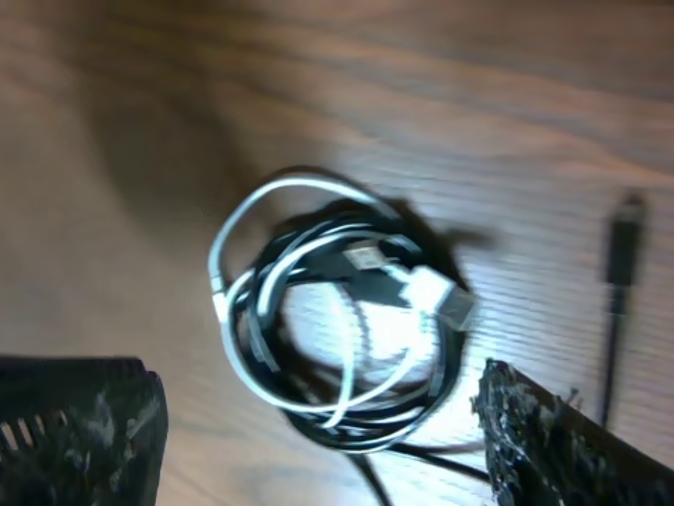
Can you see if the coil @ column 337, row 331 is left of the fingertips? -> No.
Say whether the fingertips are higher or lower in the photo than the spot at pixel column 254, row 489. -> Higher.
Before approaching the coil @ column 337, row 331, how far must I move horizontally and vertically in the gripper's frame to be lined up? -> Right 12 mm, down 54 mm.
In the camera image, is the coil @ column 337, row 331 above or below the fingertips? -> Above.
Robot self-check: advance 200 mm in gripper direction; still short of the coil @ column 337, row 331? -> No.
